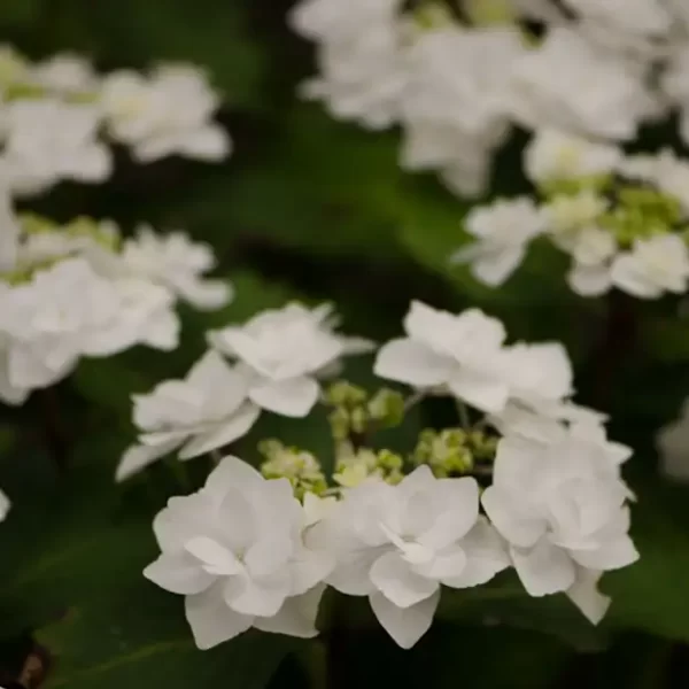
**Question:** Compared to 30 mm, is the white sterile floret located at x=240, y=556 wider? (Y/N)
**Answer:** Y.

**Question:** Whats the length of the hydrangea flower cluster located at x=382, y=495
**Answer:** It's 126 mm long.

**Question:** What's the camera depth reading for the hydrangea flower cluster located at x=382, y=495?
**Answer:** 384 mm.

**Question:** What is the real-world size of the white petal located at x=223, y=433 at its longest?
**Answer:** Roughly 25 mm.

